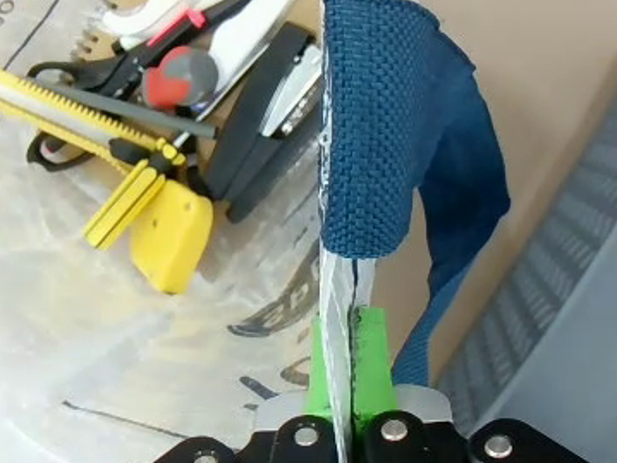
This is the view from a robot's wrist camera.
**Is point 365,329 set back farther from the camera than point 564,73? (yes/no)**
no

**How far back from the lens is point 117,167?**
The camera is 0.378 m from point 117,167.

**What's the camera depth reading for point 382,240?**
0.106 m or so.

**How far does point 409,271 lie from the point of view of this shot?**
Roughly 0.389 m.

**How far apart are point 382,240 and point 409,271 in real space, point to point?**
Approximately 0.289 m.

